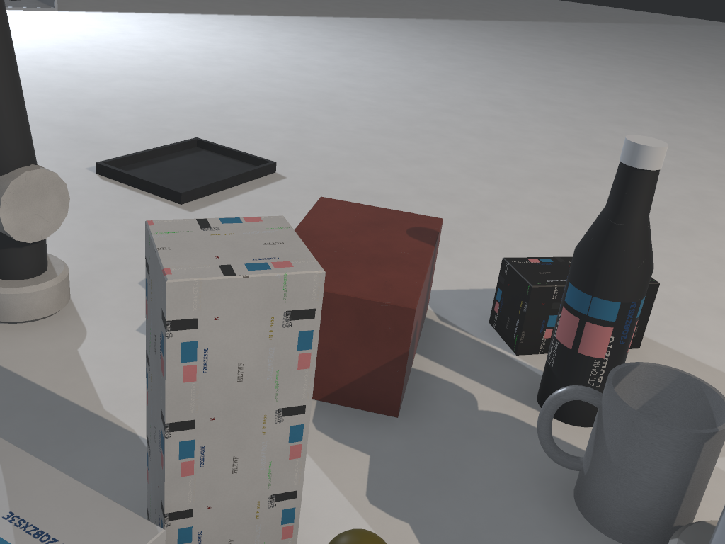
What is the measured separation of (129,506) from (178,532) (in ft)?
0.331

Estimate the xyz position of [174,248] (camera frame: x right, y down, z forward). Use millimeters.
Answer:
(-90, -11, 365)

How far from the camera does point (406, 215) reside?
2.399 feet

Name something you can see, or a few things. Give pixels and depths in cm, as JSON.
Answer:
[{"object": "box", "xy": [229, 377], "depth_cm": 36.8}, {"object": "bottle", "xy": [605, 284], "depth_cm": 56.8}]

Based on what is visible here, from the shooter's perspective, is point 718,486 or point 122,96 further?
point 122,96

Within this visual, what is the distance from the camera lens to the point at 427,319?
75.6cm

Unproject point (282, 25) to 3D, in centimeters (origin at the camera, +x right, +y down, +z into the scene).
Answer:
(-25.5, -78.4, 242.8)

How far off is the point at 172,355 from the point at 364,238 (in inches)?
13.24

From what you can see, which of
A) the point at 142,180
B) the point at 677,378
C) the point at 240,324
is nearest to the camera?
the point at 240,324

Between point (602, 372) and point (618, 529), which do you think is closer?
point (618, 529)

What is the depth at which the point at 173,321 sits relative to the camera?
1.127 ft

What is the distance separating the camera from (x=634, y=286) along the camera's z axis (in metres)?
0.568

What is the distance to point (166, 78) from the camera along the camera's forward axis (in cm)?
156.6

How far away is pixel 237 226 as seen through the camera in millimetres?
398

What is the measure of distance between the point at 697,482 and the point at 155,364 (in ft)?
1.121

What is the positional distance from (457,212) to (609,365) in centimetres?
47.8

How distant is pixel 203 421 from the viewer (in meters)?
0.374

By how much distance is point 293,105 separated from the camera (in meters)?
1.485
